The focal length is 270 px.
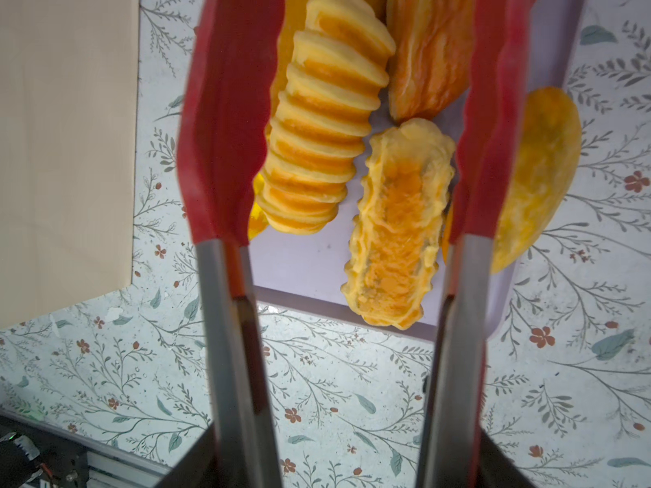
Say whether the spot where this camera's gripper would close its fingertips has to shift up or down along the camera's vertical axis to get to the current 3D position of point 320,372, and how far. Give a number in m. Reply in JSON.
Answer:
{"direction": "down", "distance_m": 0.073}

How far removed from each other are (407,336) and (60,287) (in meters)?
0.314

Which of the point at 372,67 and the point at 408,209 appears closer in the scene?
the point at 372,67

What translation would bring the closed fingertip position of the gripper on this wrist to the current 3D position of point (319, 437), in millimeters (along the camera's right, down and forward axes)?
(-12, 144, 201)

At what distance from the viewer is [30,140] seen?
0.222 m

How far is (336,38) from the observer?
5.60 inches

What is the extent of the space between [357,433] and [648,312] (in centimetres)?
26.8

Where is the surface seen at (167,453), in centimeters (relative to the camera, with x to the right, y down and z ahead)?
(-19.8, 24.7, 36.6)

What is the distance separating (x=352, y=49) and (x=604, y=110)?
18.4cm

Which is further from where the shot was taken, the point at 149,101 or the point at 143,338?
the point at 143,338

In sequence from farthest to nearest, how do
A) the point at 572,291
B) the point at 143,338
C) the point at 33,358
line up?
the point at 33,358
the point at 143,338
the point at 572,291

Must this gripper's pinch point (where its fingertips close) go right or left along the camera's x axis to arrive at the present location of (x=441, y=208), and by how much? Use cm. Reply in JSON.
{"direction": "right", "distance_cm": 7.4}

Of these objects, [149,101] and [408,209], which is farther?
[149,101]

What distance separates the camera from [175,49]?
0.254 m

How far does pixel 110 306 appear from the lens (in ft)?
1.116

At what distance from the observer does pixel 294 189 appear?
185 mm

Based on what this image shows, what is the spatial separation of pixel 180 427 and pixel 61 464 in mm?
209

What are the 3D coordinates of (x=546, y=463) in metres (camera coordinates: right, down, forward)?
(0.199, 0.185, 0.235)

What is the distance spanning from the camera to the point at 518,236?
0.158 metres

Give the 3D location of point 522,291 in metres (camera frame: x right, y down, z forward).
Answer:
(0.162, 0.037, 0.214)

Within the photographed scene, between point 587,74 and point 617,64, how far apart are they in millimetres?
18

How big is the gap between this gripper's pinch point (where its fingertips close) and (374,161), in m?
0.135

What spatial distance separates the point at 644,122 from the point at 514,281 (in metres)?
0.132

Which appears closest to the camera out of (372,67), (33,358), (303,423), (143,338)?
(372,67)

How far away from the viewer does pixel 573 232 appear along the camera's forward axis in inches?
7.65

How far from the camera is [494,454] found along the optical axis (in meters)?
0.061

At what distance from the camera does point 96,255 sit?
0.942 ft
